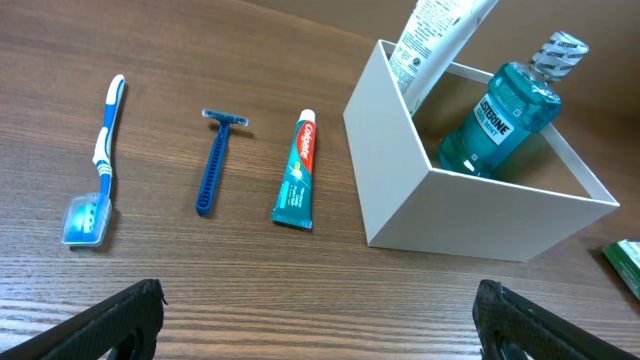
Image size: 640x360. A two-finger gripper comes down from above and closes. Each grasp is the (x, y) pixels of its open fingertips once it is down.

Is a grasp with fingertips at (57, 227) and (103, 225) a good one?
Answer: No

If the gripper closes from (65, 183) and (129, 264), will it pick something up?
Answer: Yes

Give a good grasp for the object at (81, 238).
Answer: [[83, 147], [126, 150]]

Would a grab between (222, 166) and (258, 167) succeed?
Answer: No

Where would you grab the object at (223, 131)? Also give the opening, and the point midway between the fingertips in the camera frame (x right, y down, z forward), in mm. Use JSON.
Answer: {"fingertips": [[195, 160], [232, 167]], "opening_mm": 32, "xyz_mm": [-95, -15, 289]}

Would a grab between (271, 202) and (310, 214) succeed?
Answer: No

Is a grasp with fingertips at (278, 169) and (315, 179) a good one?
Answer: Yes

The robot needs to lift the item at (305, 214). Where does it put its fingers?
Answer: [[275, 159], [319, 169]]

